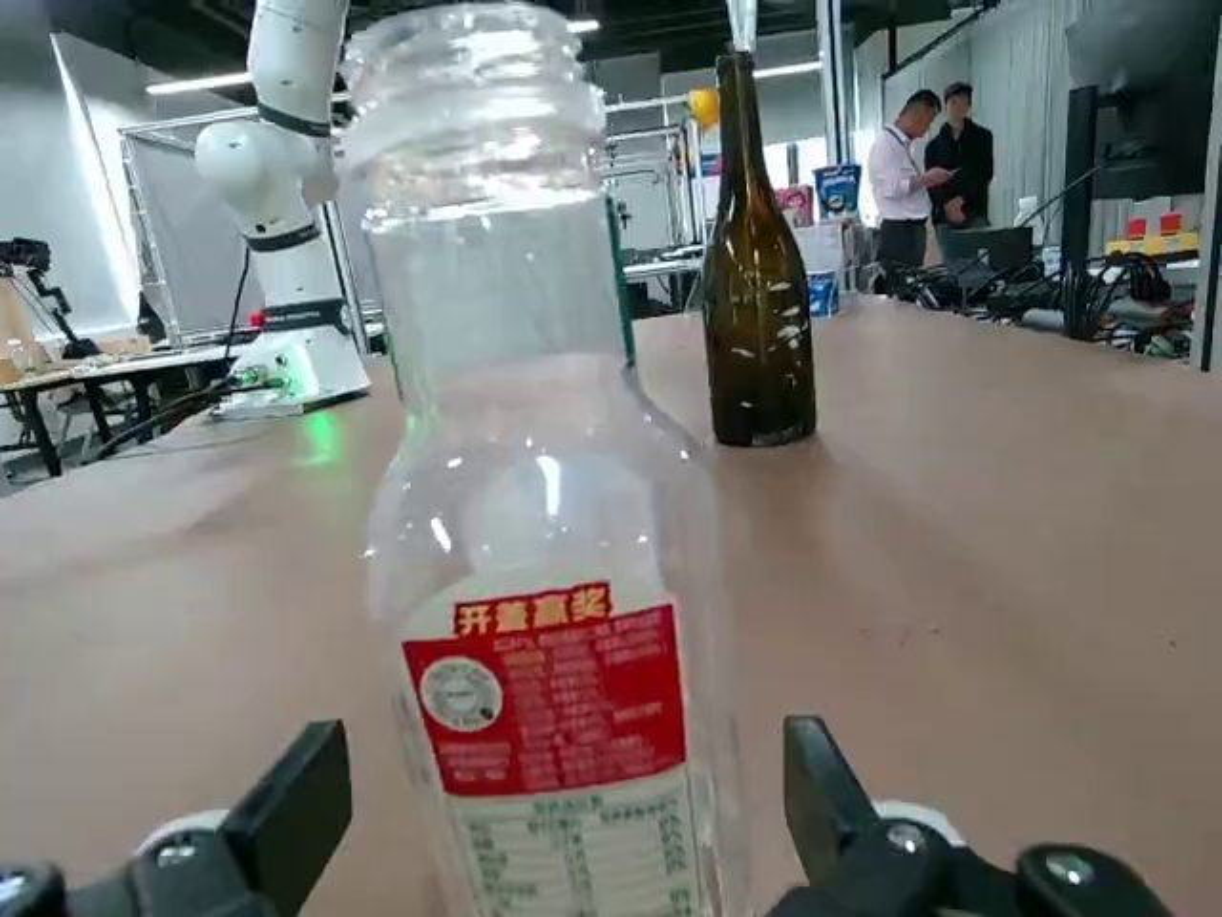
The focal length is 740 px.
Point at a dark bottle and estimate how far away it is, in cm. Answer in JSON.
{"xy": [757, 314], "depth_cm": 56.6}
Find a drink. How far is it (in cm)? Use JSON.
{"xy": [545, 600], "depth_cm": 10.8}
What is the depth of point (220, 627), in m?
0.397
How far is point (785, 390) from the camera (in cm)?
58.0
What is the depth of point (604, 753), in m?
0.115
